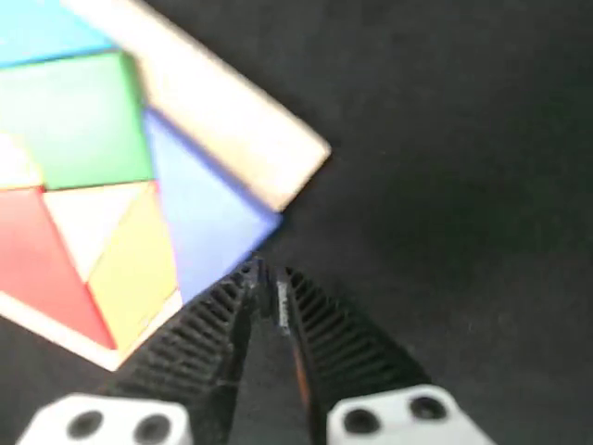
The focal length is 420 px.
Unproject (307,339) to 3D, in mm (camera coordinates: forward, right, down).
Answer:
(97, 4, 29)

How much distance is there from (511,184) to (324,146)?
0.198 ft

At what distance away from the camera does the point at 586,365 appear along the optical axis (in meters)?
0.165

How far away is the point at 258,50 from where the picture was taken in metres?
0.117

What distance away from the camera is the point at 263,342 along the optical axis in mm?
164

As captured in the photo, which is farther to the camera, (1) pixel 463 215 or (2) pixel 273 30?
(1) pixel 463 215

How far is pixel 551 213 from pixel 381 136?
6.2cm

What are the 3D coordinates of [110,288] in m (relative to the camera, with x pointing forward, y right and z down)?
(0.149, -0.064, 0.026)

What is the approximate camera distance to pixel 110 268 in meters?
0.145

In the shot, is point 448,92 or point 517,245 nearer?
point 448,92

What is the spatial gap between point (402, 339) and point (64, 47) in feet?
0.484

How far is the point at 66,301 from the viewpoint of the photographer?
152 mm

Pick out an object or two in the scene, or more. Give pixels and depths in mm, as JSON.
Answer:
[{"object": "blue triangle", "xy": [199, 209], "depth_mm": 132}]

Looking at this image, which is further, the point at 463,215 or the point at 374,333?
the point at 463,215

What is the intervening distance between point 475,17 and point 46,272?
15.6cm

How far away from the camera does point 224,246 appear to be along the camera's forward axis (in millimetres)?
136

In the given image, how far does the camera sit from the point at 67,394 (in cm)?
18.0

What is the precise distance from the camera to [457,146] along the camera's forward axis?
12.8 centimetres
